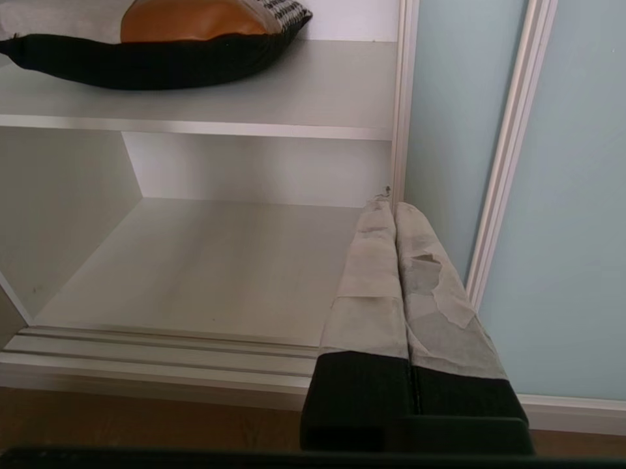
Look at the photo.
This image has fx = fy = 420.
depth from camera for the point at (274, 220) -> About 106.3 cm.
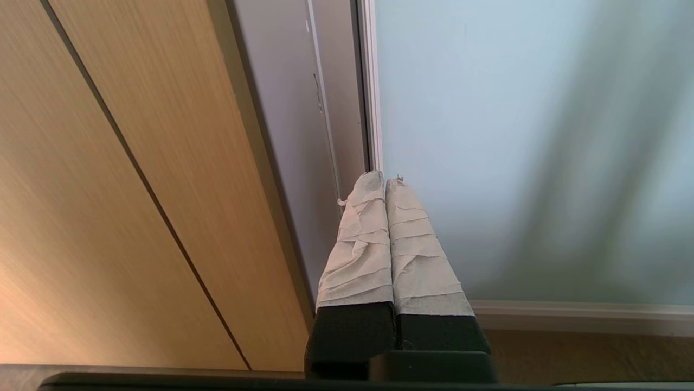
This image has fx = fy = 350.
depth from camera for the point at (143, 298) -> About 63.6 cm.
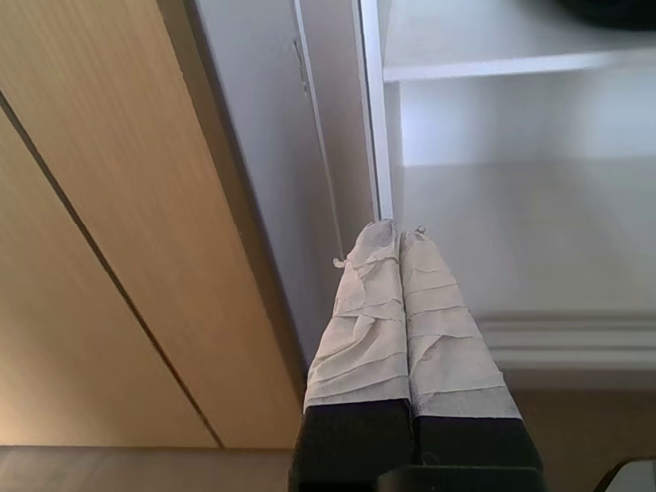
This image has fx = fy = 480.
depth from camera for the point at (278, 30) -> About 44.5 cm.
